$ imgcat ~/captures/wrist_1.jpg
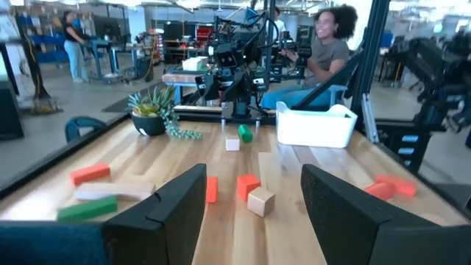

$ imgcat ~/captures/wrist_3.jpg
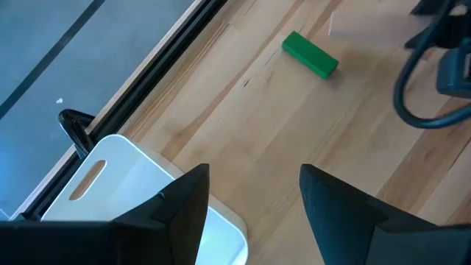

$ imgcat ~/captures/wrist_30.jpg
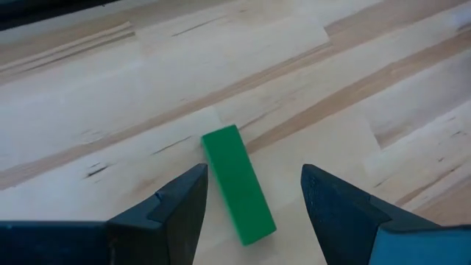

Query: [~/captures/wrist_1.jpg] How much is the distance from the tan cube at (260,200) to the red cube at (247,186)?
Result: approx. 4.0 centimetres
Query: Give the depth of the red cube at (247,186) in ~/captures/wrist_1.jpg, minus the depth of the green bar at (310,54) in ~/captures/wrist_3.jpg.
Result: 7.8 centimetres
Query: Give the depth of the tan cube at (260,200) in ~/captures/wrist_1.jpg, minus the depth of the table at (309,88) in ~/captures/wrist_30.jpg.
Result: 16.5 centimetres
